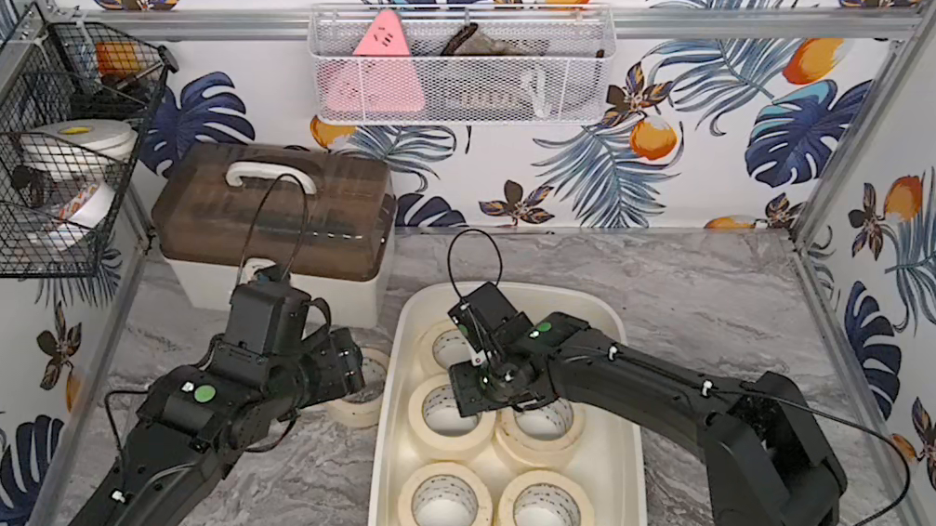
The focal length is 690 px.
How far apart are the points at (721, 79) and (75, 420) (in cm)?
109.2
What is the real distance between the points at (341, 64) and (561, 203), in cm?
46.9
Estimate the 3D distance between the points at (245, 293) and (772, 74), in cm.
86.3
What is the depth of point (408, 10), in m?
0.95
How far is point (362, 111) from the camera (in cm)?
92.6
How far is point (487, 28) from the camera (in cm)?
93.5
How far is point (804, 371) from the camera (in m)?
1.05
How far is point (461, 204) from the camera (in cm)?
122.3
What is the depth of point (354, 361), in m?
0.71
